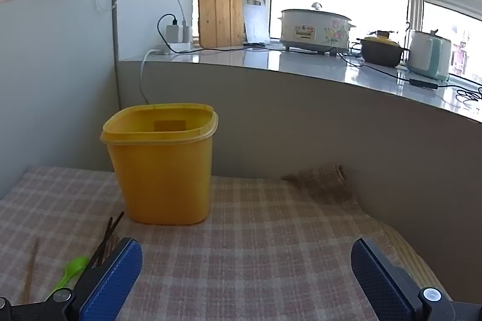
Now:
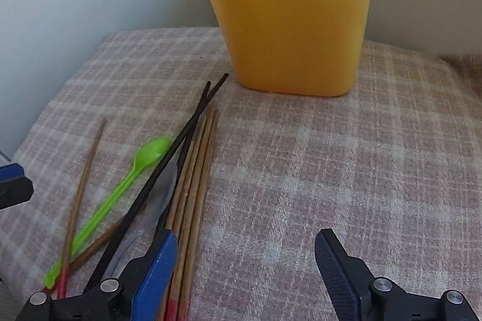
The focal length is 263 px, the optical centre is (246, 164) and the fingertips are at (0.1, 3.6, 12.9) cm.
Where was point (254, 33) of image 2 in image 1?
[138, 187]
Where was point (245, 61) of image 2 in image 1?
[134, 205]
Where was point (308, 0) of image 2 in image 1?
[170, 167]
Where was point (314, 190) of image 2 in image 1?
[182, 282]
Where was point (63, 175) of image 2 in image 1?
[9, 277]
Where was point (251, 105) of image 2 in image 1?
[139, 234]
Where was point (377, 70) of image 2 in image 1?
[227, 200]
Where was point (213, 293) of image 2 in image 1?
out of view
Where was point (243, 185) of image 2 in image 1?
[138, 283]
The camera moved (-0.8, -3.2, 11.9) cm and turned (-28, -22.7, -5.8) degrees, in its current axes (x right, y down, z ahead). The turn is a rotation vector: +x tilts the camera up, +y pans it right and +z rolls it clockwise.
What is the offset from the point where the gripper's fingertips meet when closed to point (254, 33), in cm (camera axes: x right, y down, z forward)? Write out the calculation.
In image 1: (138, 187)
Lens distortion: too large to triangulate
Depth ≈ 18.7 cm
Right of the camera ≈ 0.6 cm
Down from the camera ≈ -10.3 cm
Offset = (right, down, depth) − fingertips = (0.6, -10.3, 18.7) − (0.1, 3.6, 12.9) = (0.5, -13.9, 5.8) cm
Would the fingertips close on that exact spot? no
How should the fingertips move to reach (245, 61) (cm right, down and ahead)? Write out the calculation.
In image 1: (134, 205)
Lens distortion: small
Corrected for the turn = (134, 205) rotated by (28, 22.7, 5.8) degrees = (247, 67)
Parallax in y = 67 − 61 = 6 px, too small to triangulate
Depth ≈ 21.8 cm
Right of the camera ≈ -0.1 cm
Down from the camera ≈ -9.1 cm
Offset = (right, down, depth) − fingertips = (-0.1, -9.1, 21.8) − (0.1, 3.6, 12.9) = (-0.2, -12.7, 8.9) cm
Would the fingertips close on that exact spot? no
